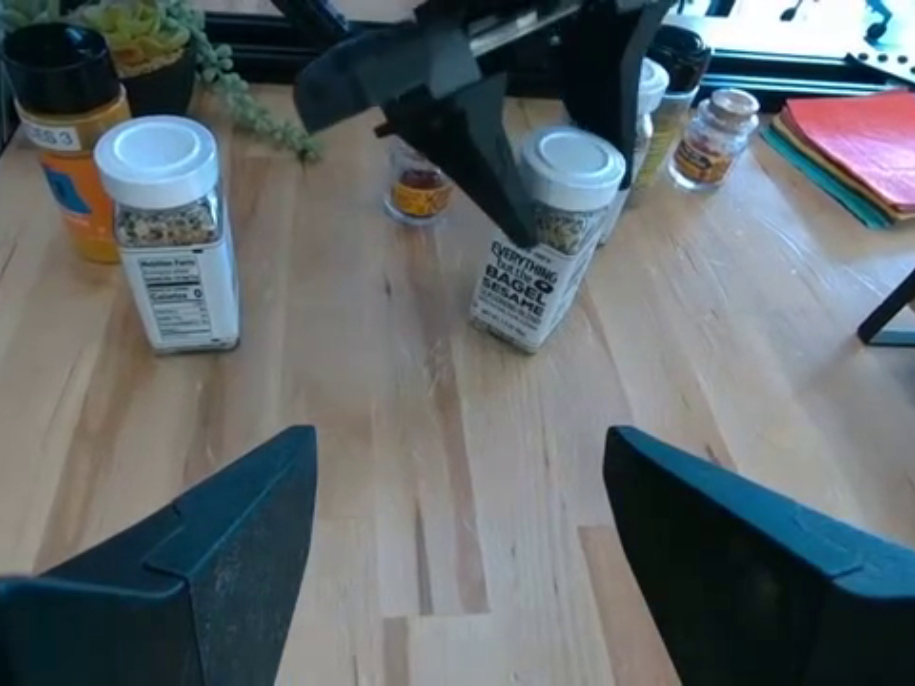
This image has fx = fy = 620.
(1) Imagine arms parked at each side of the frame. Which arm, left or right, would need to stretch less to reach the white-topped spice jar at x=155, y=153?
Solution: left
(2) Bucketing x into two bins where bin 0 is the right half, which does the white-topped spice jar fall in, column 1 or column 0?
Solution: column 1
